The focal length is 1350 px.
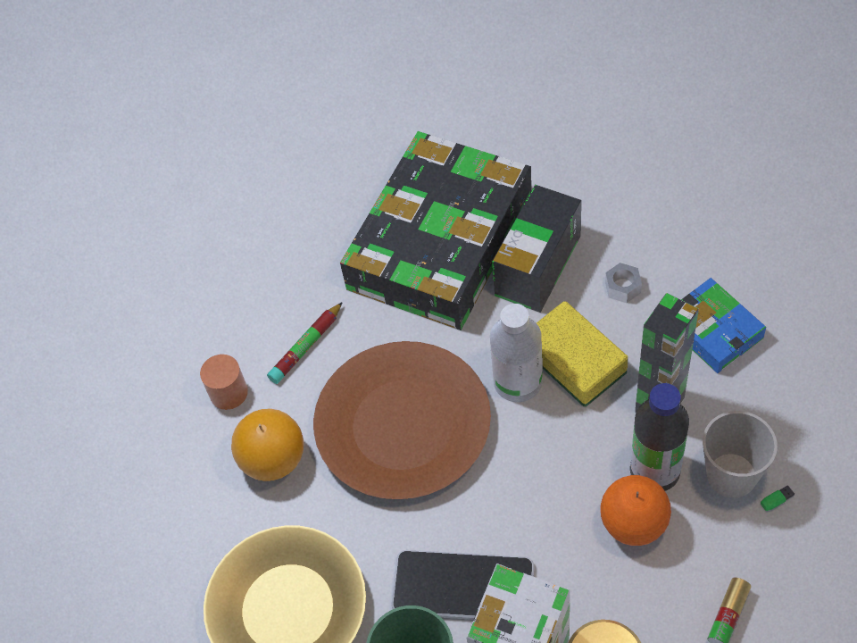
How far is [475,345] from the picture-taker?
157.2 centimetres

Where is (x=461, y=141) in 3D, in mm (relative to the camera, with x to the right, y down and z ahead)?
(42, -231, 1735)

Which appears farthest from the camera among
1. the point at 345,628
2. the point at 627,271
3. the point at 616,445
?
the point at 627,271

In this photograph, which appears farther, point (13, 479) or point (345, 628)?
point (13, 479)

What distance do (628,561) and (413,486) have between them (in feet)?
0.793

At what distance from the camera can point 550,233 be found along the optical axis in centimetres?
155.6

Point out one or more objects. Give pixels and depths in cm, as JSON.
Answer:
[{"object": "battery", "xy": [729, 611], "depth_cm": 135.8}]

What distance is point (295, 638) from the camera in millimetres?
1398

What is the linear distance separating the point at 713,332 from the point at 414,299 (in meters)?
0.343

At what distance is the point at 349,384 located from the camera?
1543mm

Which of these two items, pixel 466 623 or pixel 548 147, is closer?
pixel 466 623

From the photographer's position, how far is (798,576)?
1393mm

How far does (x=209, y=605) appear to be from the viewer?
55.38 inches

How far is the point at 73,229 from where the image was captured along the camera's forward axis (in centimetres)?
171.1

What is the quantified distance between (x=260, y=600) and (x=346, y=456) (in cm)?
18.3

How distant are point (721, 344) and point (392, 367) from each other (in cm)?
37.3

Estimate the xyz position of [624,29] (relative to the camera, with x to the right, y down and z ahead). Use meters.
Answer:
(0.263, -0.391, 1.814)

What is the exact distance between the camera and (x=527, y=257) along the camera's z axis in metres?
1.541
